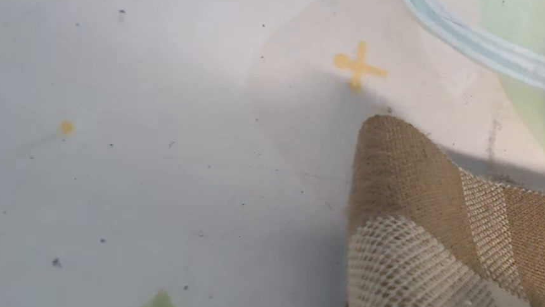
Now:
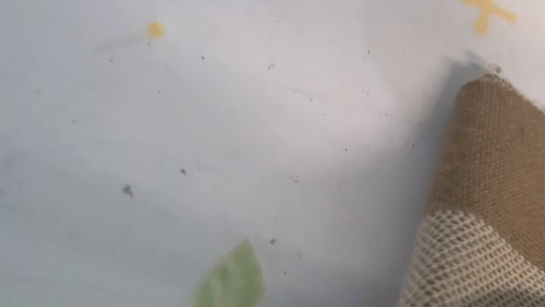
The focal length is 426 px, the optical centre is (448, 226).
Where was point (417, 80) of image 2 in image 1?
[301, 138]
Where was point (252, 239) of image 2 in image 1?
[167, 288]
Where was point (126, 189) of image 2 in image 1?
[55, 262]
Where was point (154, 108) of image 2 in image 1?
[72, 193]
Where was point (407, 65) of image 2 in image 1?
[291, 126]
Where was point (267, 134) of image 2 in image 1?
[172, 200]
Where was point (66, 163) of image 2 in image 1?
[1, 248]
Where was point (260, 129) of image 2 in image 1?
[165, 197]
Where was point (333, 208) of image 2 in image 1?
[235, 254]
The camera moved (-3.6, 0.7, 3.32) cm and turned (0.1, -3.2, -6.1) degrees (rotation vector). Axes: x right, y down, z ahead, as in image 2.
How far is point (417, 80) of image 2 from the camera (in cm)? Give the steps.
Same point in image 1: (301, 138)
Lens distortion: small, but non-square pixels can throw off triangulation
Estimated depth ≈ 14.5 cm
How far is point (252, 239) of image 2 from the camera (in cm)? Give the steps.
Same point in image 1: (167, 288)
Lens distortion: small
With the camera's turn undone = (167, 288) rotated by (-0.1, 3.2, 6.1) degrees = (195, 259)
Shift in x = 195 − 252 = -57 px
Pixels from centre = 195 − 448 = -253 px
Depth = (focal length × move right − pixels from centre × move ahead) ÷ shift = (426 × (-3.6) − (-253) × 3.32) ÷ (-57) = (-1533.6 − (-839.96)) ÷ (-57) = -693.64 ÷ (-57) = 12.2 cm
